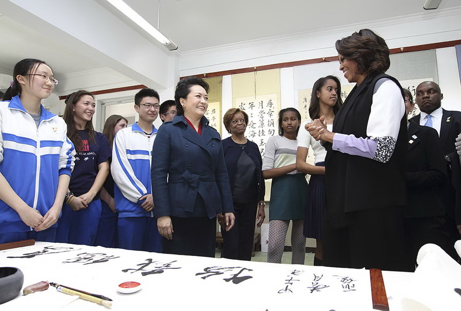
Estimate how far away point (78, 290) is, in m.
0.61
